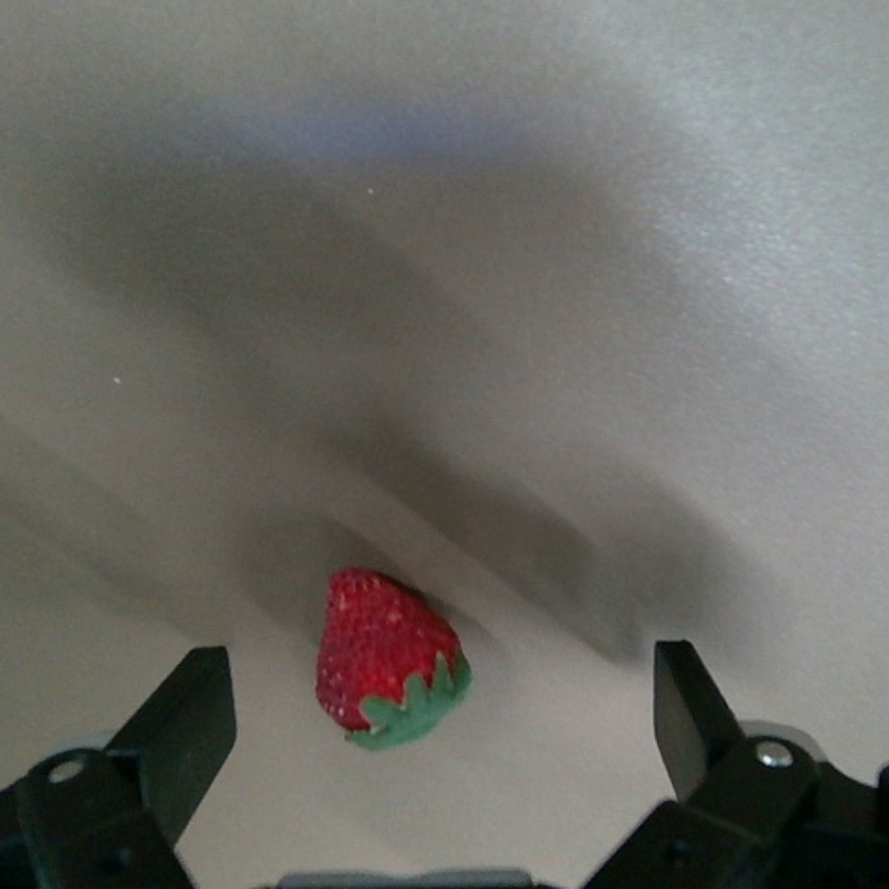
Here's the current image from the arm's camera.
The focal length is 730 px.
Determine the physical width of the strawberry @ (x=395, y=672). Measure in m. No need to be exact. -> ~0.03 metres
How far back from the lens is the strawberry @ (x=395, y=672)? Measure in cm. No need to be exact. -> ~15 centimetres
